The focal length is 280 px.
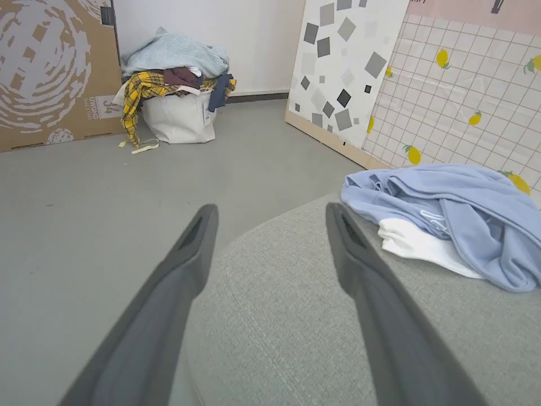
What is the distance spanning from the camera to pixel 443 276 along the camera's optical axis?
0.301 m

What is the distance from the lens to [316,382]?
0.717 feet

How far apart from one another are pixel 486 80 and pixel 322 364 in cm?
102.3

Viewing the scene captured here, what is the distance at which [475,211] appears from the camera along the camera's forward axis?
311mm

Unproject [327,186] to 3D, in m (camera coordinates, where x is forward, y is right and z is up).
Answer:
(1.134, 0.233, 0.070)

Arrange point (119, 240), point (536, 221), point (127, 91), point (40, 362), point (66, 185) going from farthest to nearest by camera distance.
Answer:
1. point (127, 91)
2. point (66, 185)
3. point (119, 240)
4. point (40, 362)
5. point (536, 221)

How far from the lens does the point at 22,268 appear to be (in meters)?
0.649

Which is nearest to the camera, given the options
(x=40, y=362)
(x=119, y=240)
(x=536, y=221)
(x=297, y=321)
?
(x=297, y=321)

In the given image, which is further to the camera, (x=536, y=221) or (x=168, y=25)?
(x=168, y=25)

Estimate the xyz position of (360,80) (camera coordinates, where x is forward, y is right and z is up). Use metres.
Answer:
(1.177, 0.388, 0.530)

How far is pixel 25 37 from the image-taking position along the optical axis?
0.854 meters

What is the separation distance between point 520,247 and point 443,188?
10.3 centimetres

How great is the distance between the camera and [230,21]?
1.495 meters

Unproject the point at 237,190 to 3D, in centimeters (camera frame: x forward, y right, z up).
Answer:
(103.8, -12.7, 4.8)

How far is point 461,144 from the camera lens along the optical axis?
953 mm

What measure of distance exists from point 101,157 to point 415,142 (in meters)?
1.284

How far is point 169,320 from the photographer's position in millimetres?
67

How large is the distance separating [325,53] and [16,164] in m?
1.402

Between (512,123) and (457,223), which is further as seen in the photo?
(512,123)

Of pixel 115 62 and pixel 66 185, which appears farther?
pixel 115 62

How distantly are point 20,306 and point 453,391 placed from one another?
0.808 m

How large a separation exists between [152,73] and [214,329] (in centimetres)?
108.8

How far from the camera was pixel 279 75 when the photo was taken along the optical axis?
6.274 feet
